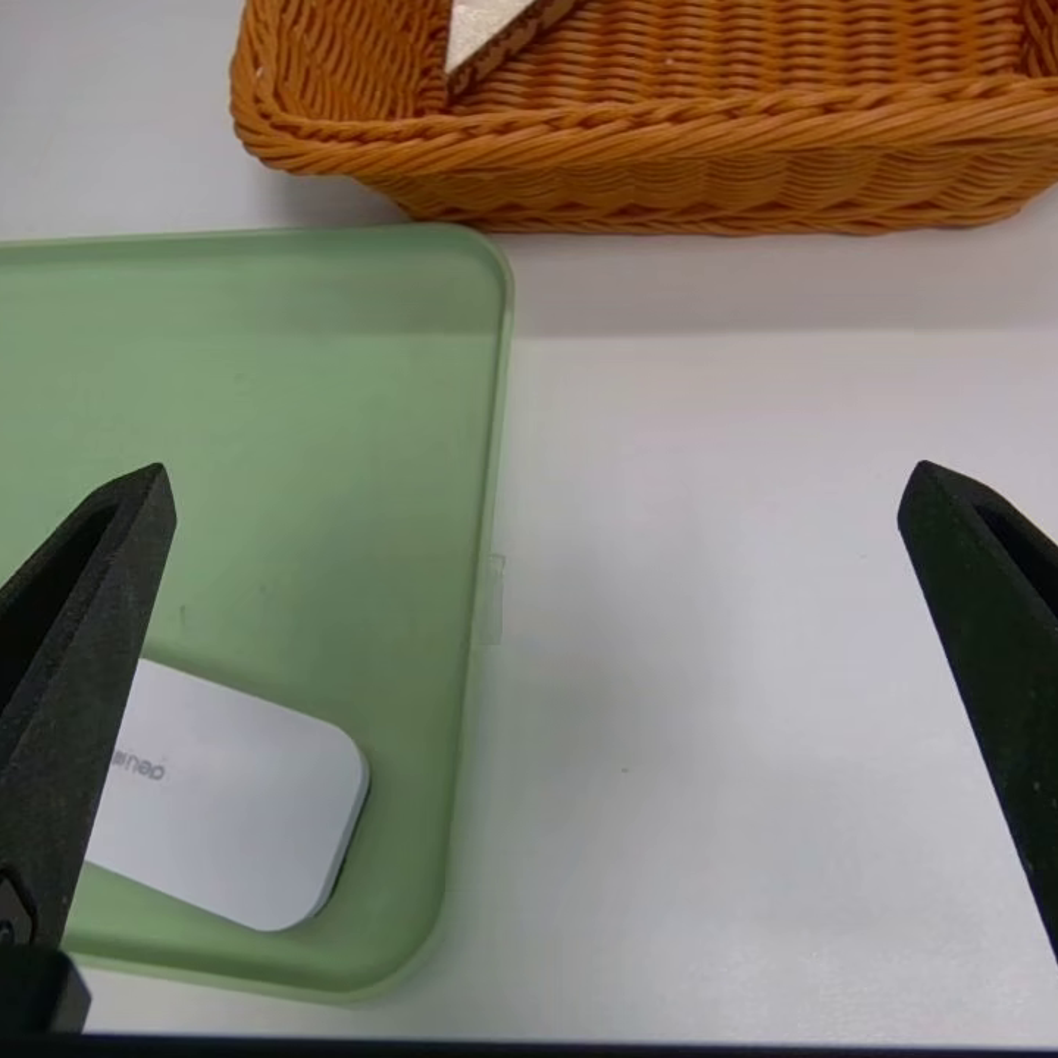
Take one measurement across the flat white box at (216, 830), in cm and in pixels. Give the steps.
Physical span ≈ 6.0 cm
Opposite edges: (190, 904), (264, 701)
Apparent span = √((264 − 190)² + (904 − 701)²) = 216 px
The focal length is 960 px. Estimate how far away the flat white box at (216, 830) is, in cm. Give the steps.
Depth = focal length × physical span ÷ apparent span = 960 × 6.0 ÷ 216 = 26.7 cm
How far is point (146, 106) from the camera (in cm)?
43.8
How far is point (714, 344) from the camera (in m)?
0.337
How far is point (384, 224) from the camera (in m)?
0.384
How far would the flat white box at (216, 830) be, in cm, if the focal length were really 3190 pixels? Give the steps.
Depth = focal length × physical span ÷ apparent span = 3190 × 6.0 ÷ 216 = 88.6 cm
